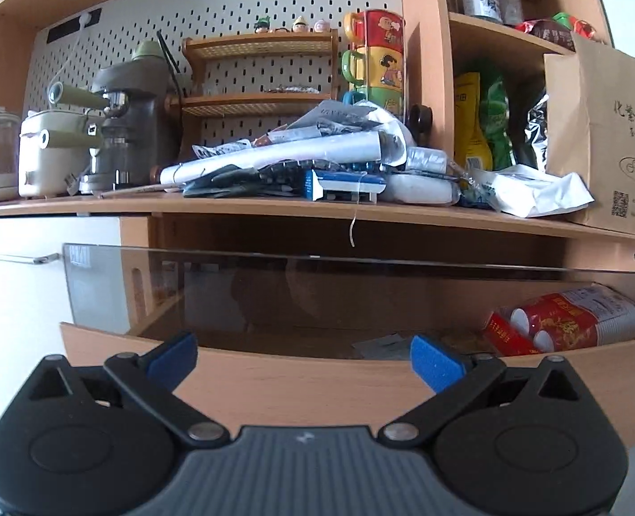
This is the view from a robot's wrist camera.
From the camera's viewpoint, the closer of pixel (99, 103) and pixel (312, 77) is pixel (99, 103).
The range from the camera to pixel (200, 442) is 5.5 centimetres.
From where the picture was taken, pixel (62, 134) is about 35.4 centimetres away.
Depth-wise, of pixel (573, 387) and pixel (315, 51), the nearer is pixel (573, 387).
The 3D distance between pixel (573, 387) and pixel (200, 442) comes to 9.5 centimetres.
